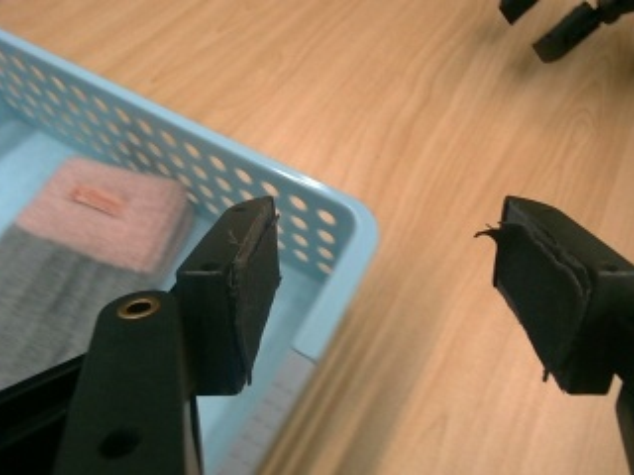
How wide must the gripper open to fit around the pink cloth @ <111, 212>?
4.9 cm.

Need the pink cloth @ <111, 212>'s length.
7.8 cm.

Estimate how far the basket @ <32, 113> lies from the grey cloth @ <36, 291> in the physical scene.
14.1 cm.

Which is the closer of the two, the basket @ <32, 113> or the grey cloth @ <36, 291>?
The grey cloth.

